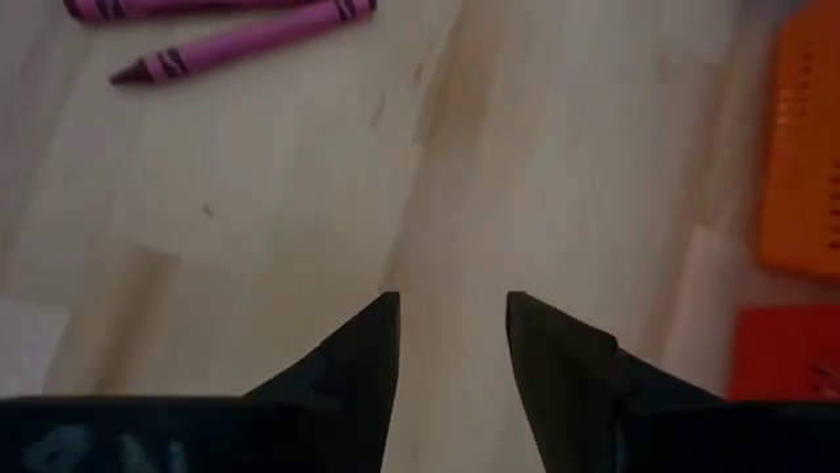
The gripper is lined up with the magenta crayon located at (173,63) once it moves 91mm to the left and 63mm up.
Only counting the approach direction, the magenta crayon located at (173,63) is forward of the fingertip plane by 51mm.
